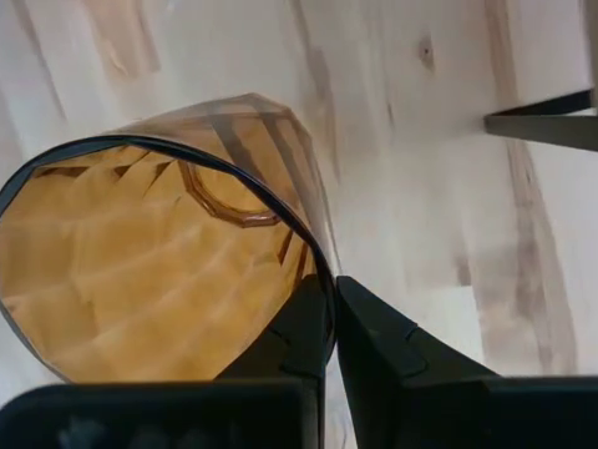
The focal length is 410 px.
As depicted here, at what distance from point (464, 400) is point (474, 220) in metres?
0.243

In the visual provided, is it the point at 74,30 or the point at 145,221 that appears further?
the point at 74,30

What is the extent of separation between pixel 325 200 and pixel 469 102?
4.31 inches

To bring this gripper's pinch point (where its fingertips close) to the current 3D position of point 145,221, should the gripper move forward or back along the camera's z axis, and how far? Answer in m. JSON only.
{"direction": "forward", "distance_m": 0.030}

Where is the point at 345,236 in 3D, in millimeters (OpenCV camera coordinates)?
(33, 8, 285)

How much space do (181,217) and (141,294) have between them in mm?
32

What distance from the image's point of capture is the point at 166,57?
0.277 meters

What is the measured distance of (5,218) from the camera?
10.1 centimetres

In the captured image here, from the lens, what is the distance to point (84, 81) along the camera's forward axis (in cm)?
29.2

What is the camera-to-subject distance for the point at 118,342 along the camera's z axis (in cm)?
12.4

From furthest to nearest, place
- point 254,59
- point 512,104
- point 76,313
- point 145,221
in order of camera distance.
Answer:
point 254,59 → point 512,104 → point 145,221 → point 76,313

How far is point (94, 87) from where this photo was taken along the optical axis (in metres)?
0.292

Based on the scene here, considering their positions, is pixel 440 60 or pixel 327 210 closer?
pixel 440 60

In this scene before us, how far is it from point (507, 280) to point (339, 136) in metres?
0.149

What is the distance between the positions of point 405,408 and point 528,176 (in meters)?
0.239

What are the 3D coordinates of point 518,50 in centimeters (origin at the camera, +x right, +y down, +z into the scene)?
(13.0, -10.3, 23.7)

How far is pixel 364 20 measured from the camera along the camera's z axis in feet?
0.814

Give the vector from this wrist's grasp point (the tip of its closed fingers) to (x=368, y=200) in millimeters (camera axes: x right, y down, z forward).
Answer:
(36, -35, 166)

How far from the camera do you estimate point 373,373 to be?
7.4cm

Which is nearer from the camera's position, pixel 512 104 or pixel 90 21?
pixel 512 104

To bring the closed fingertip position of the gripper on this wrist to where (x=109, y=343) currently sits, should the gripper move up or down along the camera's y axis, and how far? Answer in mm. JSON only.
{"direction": "down", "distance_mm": 18}

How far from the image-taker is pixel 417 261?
27.9 centimetres

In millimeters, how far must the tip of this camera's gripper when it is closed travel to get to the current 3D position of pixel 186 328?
58

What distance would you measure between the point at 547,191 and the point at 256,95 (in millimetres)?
198

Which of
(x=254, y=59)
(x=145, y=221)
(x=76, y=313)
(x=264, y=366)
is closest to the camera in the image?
(x=264, y=366)

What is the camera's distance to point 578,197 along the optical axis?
25.0cm

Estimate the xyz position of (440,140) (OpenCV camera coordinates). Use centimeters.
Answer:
(9.0, -5.4, 25.7)
